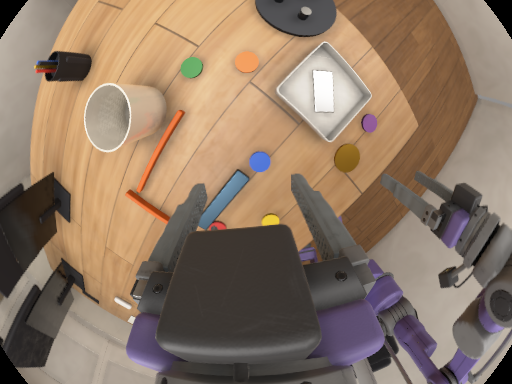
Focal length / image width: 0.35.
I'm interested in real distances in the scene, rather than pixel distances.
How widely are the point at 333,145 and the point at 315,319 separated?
396mm

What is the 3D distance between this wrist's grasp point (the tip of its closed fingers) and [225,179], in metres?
0.230

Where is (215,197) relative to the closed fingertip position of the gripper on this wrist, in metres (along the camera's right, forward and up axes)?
(-0.083, 0.225, -0.018)

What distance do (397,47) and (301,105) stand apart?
142.9 centimetres

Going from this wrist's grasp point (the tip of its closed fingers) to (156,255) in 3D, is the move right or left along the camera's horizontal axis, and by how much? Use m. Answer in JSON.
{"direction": "left", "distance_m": 0.046}

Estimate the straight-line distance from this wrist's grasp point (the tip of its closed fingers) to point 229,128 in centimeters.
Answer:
21.4

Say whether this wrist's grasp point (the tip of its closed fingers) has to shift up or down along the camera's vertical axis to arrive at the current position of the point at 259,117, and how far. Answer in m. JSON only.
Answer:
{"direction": "up", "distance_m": 0.141}

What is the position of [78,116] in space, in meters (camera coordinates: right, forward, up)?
(-0.469, 0.276, 0.199)

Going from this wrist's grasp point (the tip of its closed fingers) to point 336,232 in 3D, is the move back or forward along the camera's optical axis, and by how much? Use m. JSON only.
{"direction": "back", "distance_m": 0.081}

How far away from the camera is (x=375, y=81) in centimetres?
29.3

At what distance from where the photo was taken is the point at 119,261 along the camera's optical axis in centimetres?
51.4

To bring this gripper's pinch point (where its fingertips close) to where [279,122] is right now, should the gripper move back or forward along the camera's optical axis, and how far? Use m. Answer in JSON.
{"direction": "forward", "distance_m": 0.170}

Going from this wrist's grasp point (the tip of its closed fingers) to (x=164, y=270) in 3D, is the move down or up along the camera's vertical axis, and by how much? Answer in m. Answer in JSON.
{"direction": "down", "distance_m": 0.045}

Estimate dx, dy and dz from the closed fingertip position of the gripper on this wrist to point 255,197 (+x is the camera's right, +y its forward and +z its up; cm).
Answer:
(0.6, 24.5, -1.8)

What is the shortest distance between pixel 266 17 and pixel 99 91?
0.322m

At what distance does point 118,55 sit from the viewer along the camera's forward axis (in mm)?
232

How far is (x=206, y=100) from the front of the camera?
12.18 inches

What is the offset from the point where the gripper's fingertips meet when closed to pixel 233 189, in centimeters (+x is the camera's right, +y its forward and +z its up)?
(-4.1, 21.6, 0.0)

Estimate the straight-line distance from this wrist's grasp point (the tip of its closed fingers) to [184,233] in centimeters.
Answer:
8.0

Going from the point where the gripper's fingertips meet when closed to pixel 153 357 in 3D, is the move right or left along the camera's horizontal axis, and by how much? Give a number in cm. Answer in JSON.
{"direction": "left", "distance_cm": 2.2}
